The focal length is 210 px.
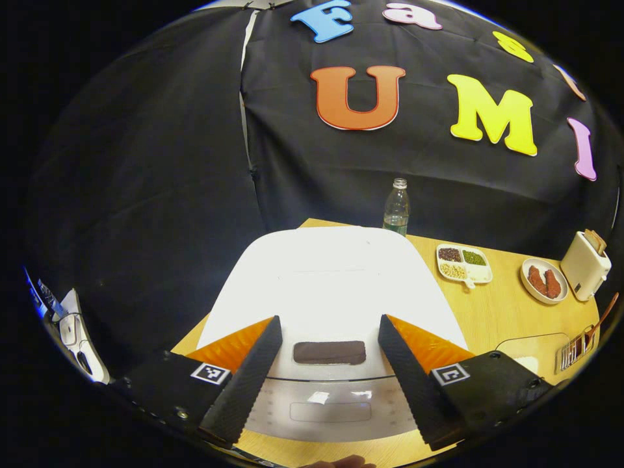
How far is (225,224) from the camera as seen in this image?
0.759m

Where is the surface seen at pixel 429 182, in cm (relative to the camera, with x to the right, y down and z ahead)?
(37.2, -19.3, 56.9)

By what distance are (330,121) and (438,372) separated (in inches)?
28.36

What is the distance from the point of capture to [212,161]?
2.077 ft

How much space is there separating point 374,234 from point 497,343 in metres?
0.351

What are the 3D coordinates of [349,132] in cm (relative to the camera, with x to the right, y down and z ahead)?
(10.9, -36.9, 58.5)

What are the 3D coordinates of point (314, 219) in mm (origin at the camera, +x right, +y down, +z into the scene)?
(8, -61, 762)

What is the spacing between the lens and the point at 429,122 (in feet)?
1.544

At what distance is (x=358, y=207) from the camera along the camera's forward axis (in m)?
0.708

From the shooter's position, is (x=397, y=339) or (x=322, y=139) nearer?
(x=397, y=339)

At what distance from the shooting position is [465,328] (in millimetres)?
273

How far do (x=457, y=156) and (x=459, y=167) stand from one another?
0.040 metres

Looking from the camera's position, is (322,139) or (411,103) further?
(322,139)

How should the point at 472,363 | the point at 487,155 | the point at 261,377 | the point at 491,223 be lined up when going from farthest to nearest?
the point at 491,223 → the point at 487,155 → the point at 261,377 → the point at 472,363

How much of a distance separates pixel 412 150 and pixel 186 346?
32.05 inches

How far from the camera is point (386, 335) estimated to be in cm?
12.7

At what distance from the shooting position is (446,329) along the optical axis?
129 millimetres

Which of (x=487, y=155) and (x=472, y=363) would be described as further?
(x=487, y=155)

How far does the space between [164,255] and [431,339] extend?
770mm

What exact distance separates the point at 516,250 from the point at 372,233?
0.733m

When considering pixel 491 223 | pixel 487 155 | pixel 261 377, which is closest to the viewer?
pixel 261 377

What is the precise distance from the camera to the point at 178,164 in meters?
0.538

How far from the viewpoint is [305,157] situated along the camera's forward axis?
0.681 metres
